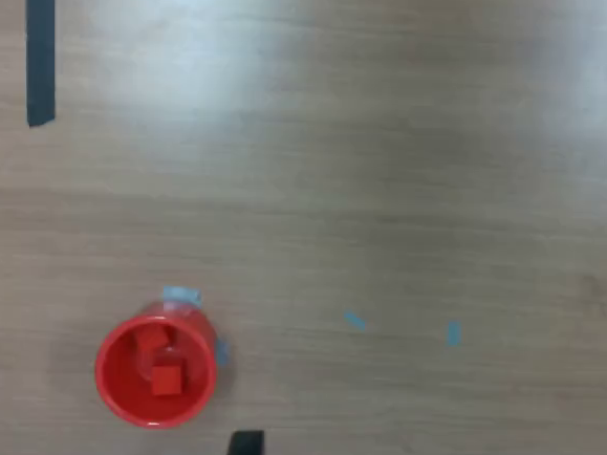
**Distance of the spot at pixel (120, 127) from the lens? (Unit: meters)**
That's 0.555 m.

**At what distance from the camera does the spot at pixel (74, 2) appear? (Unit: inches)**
21.1 in, roughly.

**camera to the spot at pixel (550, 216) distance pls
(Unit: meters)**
About 0.581 m from the camera.

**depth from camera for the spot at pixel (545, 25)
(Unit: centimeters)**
Looks like 55.2 cm.

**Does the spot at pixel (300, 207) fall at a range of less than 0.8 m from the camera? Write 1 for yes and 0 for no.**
1

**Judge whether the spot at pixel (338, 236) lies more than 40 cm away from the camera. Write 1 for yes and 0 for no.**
1

